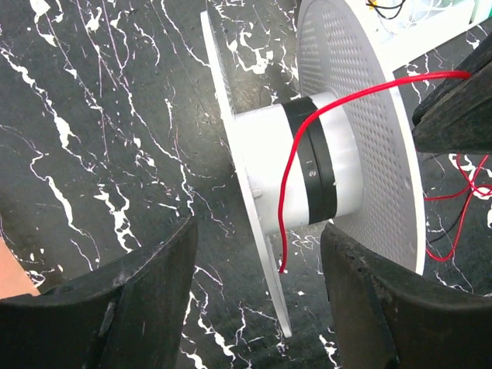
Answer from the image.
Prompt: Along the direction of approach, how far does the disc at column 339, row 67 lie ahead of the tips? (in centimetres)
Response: 6.9

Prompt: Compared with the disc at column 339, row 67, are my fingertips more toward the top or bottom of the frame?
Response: Bottom

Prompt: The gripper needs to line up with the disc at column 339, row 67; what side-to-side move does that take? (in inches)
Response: 1.6 right

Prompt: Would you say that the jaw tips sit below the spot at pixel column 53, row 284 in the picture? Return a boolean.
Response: False

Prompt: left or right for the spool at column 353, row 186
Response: right

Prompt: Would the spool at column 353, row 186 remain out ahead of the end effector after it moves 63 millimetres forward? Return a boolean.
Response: False

